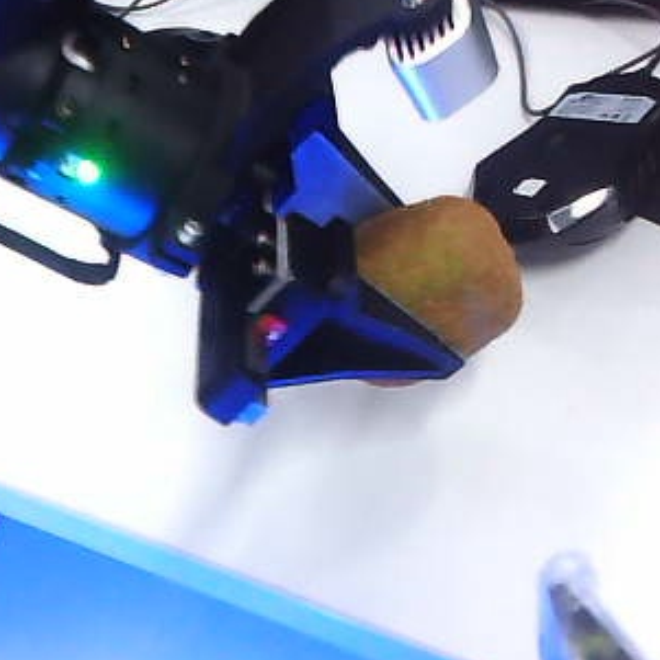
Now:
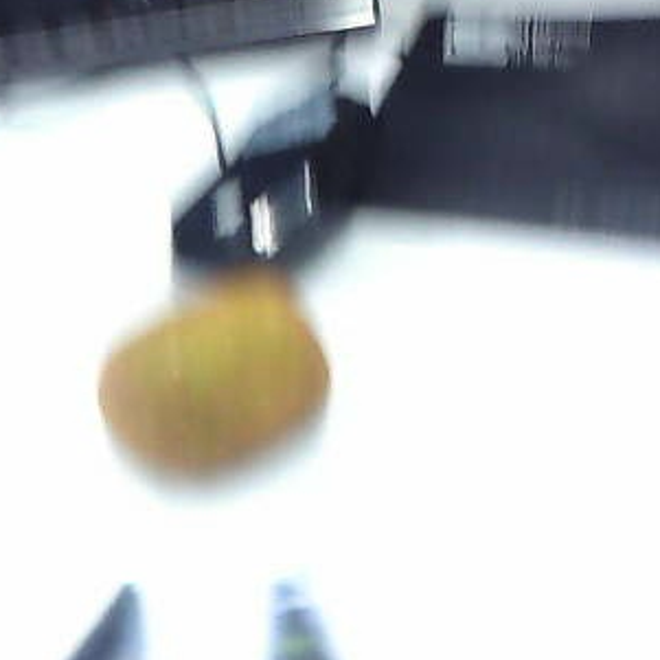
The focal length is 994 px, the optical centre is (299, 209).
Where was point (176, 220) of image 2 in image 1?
[479, 162]
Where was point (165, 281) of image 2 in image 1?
hidden
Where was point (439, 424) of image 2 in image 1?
out of view
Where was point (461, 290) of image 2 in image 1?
out of view
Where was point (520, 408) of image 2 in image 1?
out of view
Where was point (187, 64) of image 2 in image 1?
out of view
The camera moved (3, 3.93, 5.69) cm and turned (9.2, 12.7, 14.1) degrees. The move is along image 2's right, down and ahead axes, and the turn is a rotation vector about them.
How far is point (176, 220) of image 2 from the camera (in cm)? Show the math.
Match in image 1: (479, 162)
Lens distortion: small
Corrected for the turn = (479, 162) rotated by (-9.2, -12.7, -14.1) degrees = (262, 306)
Parallax in x = 262 - 176 = 86 px
Pixels from centre = 262 - 299 = -37 px
Depth = (focal length · move right - pixels from centre · move ahead) / parallax = (994 · 3 - (-37) · 5.69) / 86 = (2982 - (-210.53)) / 86 = 3192.53 / 86 = 37.1 cm
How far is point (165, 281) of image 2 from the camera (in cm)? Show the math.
Match in image 1: hidden, so can't triangulate
Depth ≈ 39.4 cm
